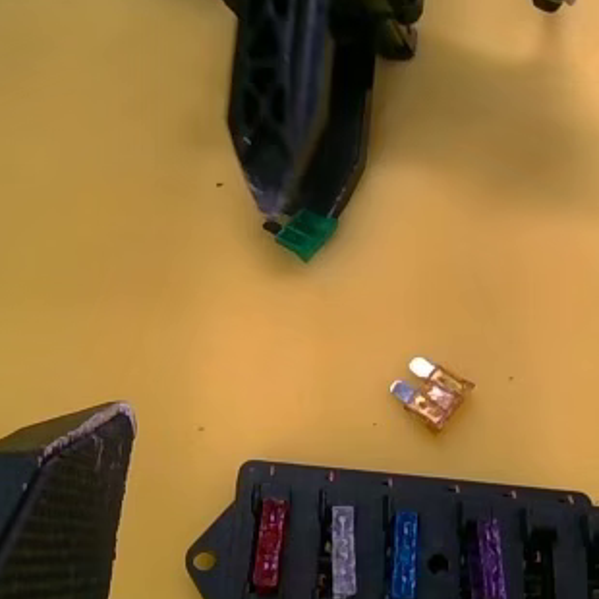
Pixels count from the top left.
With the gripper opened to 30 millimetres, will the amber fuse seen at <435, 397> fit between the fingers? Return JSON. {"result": true}
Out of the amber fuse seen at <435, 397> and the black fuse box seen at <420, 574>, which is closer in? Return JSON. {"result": "black fuse box"}
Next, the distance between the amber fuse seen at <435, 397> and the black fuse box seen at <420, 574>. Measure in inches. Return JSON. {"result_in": 2.3}
